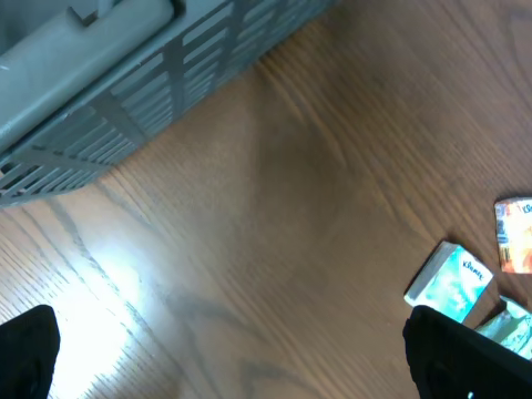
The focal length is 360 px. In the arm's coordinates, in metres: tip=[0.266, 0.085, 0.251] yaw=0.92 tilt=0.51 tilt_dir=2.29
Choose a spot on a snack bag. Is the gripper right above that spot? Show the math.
Snack bag: pixel (528, 215)
Where the gripper would land: (197, 246)
Error right in the image ≈ 0.326 m
Error up in the image ≈ 0.032 m
Image right, in the arm's axes = (cos(yaw), sin(yaw)) = (cos(0.92), sin(0.92)) = (0.606, 0.796)
Image up, in the arm's axes = (-sin(yaw), cos(yaw)) = (-0.796, 0.606)
Move = error right × image right + error up × image up = 0.326 × (0.606, 0.796) + 0.032 × (-0.796, 0.606) = (0.172, 0.279) m
Goal = tip + move = (0.266, 0.085) + (0.172, 0.279) = (0.438, 0.364) m
Length of the move = √(0.172² + 0.279²) = 0.328 m
Lined up (within 0.02 m)? 0.328 ≥ 0.02, so no
